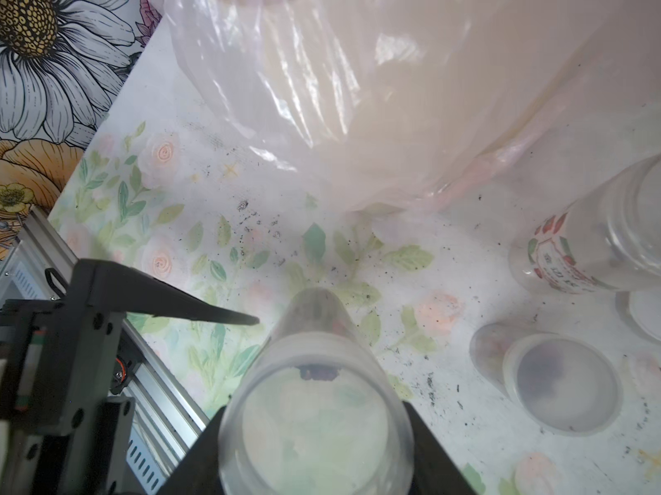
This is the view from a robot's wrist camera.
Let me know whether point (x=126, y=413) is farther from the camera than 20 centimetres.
No.
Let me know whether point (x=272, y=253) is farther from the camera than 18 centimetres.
Yes.
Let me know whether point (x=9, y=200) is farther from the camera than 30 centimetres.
Yes.
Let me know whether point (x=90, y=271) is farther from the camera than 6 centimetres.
Yes.
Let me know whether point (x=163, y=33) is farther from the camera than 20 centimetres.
Yes.
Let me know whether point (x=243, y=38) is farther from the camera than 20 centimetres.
No.
